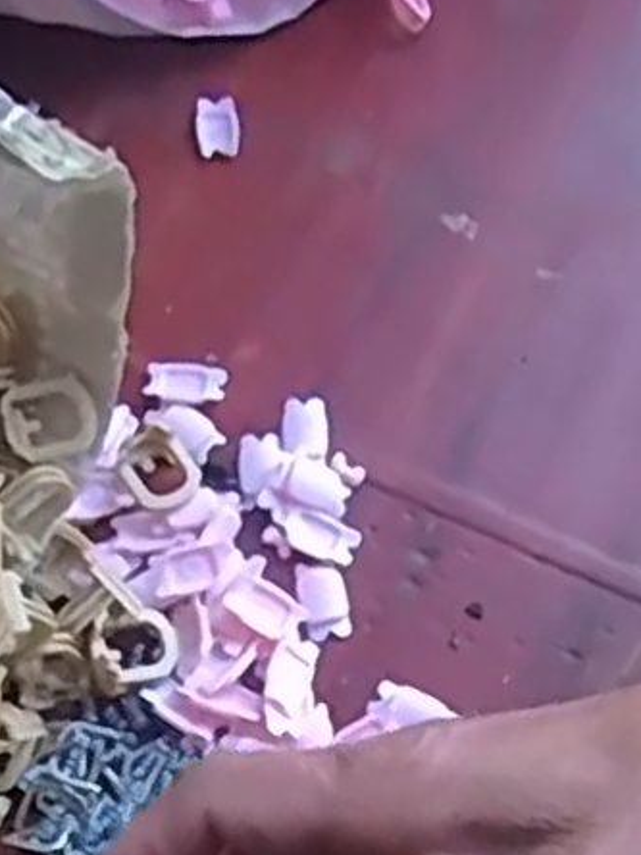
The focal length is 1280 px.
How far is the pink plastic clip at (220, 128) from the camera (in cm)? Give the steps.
Edge pixels: (222, 96), (222, 158)
Physical span ≈ 2.1 cm
Span in the image = 158 − 96 = 62 px
Depth = focal length × physical span / span in the image = 1280 × 2.1 / 62 = 43.4 cm
